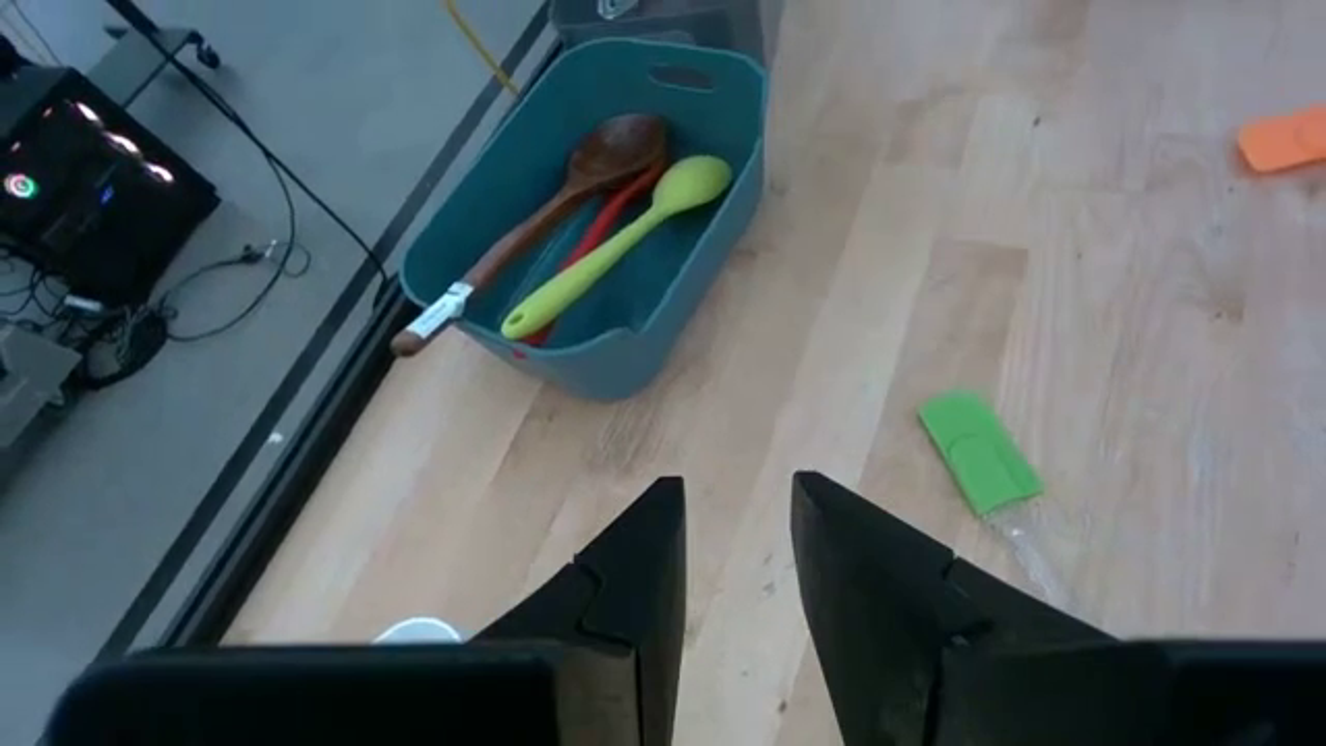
[request] Across, is the green blade bigger than 0.5in? Return a boolean.
[reply] True
[request] Estimate the physical length of the green blade from the picture. Give it in inches. No need to be exact. Leave out the unit.
[reply] 2
[request] Next: the wooden spoon near (624, 146) or the green blade, which is closer to the camera?
[reply] green blade
